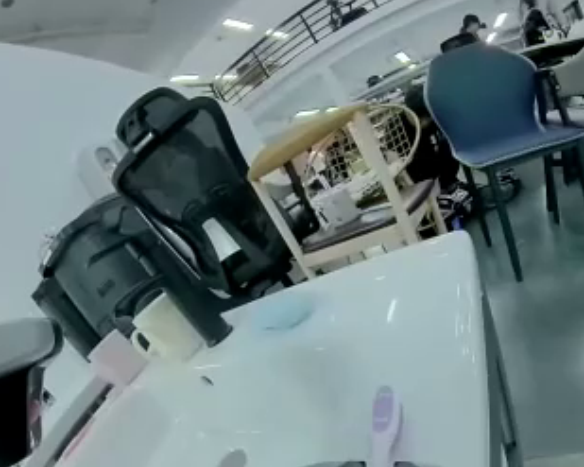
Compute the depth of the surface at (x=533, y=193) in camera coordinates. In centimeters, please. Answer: 123.8 cm
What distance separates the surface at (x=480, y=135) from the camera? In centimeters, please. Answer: 96.0 cm
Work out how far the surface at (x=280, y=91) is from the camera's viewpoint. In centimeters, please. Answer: 594.1 cm
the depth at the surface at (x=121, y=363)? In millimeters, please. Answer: 530 mm
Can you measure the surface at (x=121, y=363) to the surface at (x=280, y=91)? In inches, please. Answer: 245.2 in
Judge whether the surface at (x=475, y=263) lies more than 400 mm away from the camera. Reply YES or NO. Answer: NO
